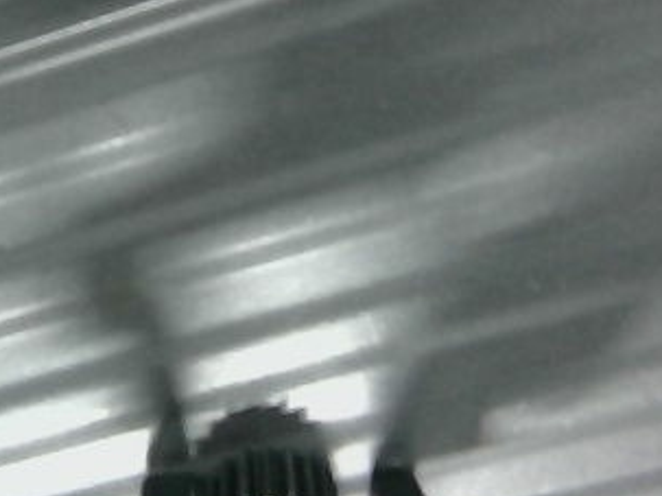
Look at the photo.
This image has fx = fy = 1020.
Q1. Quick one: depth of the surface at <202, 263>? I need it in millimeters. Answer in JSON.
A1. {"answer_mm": 143}

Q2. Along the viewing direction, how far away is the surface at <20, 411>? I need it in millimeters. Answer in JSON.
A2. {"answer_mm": 149}

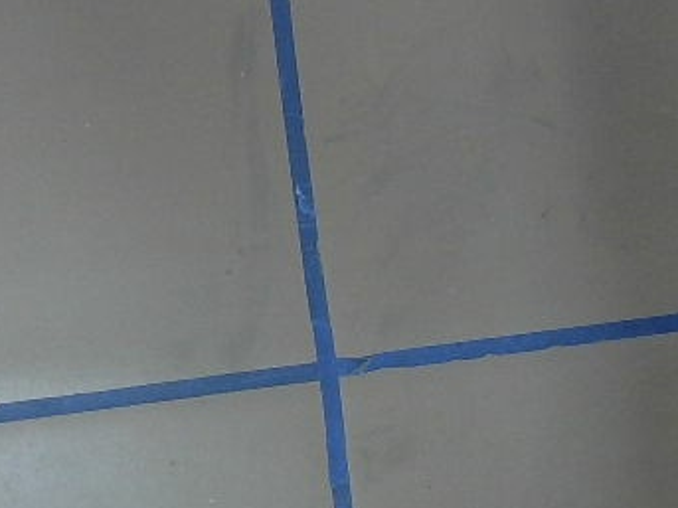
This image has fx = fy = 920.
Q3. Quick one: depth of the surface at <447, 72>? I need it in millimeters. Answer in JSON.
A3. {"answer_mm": 486}

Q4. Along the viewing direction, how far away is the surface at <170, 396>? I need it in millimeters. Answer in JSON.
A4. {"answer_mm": 479}

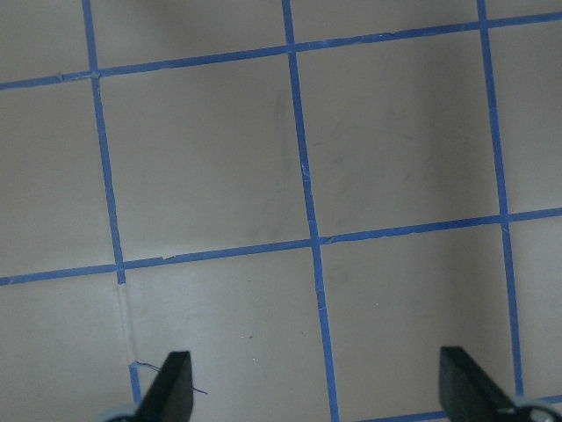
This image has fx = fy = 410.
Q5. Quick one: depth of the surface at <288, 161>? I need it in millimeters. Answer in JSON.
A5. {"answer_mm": 504}

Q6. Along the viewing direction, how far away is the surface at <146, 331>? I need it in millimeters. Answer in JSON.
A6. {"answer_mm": 515}

